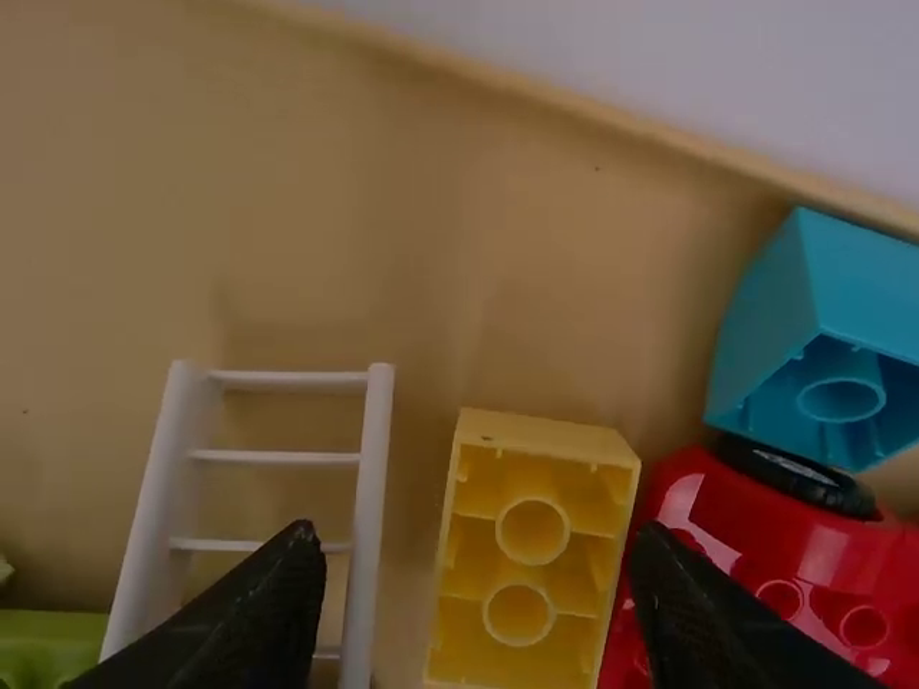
Q1. Treating the image as a 2D array with row 0 at the bottom, is the blue block located at 814,373 in a higher-numbered row than the yellow block located at 540,488?
A1. yes

Q2. Suppose the blue block located at 814,373 were carried across to the other side of the gripper. Would the gripper then be to the left of it, as the camera sees it?
A2. no

Q3. If the yellow block located at 540,488 tows the blue block located at 814,373 behind it, which way is the pair heading in the image, right or left?
A3. left

